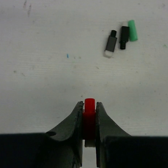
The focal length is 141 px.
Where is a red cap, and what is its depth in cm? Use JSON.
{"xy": [89, 116], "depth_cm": 11.2}
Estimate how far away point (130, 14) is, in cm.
22.3
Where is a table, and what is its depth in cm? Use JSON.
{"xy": [37, 67], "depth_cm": 20.2}
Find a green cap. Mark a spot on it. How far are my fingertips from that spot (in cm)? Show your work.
Where the fingertips would meet: at (93, 105), depth: about 14.8 cm
Green cap: at (132, 30), depth: about 21.3 cm
Ahead = object depth - fingertip depth = 21.3 - 14.8 = 6.5 cm
Right of the fingertips: about 5.6 cm
Down from the fingertips: about -10.4 cm
Total distance = sqrt(ahead^2 + right^2 + down^2) = sqrt(6.5^2 + 5.6^2 + (-10.4)^2) = 13.5 cm
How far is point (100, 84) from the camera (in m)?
0.215
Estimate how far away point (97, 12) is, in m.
0.215
